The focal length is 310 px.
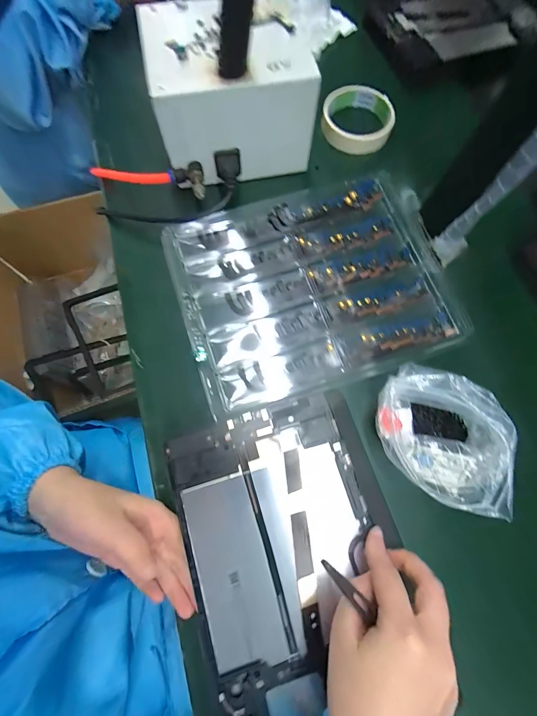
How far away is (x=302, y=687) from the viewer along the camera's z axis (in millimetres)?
225

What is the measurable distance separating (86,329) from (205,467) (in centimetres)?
59.9

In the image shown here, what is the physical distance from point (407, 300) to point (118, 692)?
429 millimetres

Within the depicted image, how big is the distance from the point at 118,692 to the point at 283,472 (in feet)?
0.68

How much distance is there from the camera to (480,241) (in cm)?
35.7

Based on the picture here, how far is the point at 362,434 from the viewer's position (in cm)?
31.1

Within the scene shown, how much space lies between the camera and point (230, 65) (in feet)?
0.94

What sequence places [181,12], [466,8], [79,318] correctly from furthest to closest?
[79,318] → [466,8] → [181,12]

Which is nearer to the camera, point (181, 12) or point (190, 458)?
point (190, 458)

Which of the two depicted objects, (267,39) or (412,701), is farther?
(267,39)

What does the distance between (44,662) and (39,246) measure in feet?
2.19

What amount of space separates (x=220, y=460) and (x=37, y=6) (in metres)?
0.58

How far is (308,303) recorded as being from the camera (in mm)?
329

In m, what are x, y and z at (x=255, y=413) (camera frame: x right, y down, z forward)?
(-0.012, 0.049, 0.277)

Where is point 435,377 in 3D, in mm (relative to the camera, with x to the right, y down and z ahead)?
(145, 17, 271)

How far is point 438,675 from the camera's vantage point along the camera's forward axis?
17.6 centimetres

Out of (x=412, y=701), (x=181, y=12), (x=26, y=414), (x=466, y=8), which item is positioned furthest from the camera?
(x=466, y=8)

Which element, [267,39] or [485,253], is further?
[485,253]

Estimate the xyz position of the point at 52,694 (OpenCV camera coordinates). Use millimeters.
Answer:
(-137, 213, 198)

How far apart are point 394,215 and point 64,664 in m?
0.49

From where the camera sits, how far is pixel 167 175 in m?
0.34

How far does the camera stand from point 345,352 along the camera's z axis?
0.32m

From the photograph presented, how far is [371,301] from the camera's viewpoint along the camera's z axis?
1.107 ft
